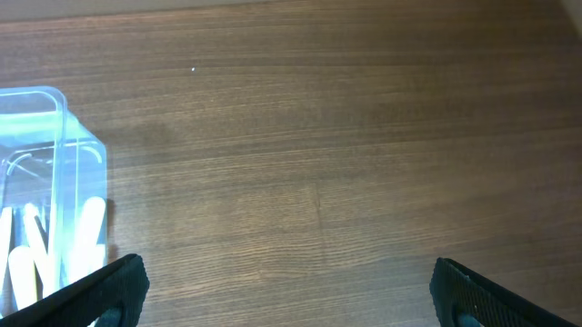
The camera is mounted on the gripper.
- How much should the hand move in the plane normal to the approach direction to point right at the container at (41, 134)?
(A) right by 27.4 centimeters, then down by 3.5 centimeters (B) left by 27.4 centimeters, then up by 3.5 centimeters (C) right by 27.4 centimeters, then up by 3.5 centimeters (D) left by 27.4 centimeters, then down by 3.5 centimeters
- D
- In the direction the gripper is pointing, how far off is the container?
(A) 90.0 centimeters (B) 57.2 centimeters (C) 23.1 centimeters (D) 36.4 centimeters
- C
